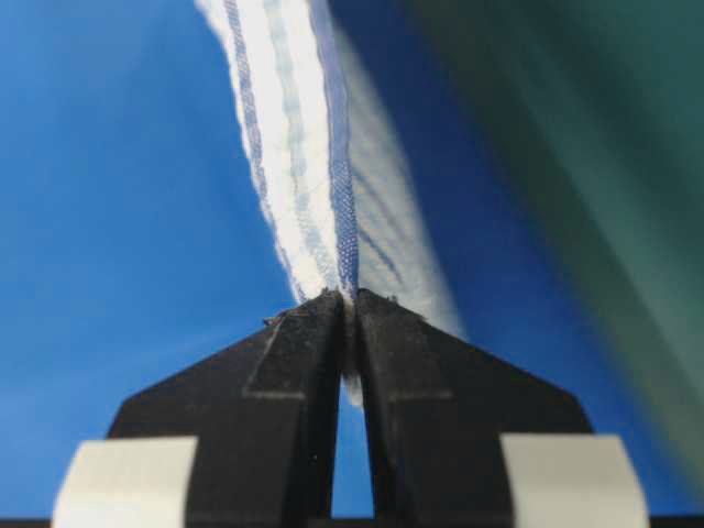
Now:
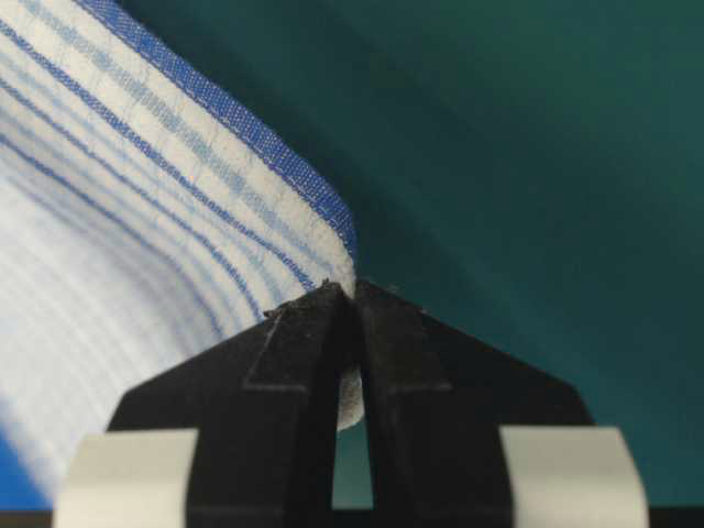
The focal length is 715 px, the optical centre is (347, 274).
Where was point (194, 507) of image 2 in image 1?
on the gripper
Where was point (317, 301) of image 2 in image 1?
on the gripper
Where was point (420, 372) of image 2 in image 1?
on the gripper
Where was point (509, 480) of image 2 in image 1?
on the gripper
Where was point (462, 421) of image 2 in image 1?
on the gripper
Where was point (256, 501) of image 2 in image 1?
on the gripper
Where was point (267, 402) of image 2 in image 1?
on the gripper
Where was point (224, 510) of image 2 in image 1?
on the gripper
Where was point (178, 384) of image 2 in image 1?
on the gripper
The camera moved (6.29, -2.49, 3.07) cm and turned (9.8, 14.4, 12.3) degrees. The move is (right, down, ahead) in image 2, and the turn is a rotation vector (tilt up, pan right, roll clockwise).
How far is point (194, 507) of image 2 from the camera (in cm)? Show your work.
Match in image 1: it moves with the camera, so can't triangulate
Depth by eye ≈ 7.2 cm
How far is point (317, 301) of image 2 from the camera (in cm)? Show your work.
Match in image 1: it moves with the camera, so can't triangulate
Depth by eye ≈ 13.1 cm
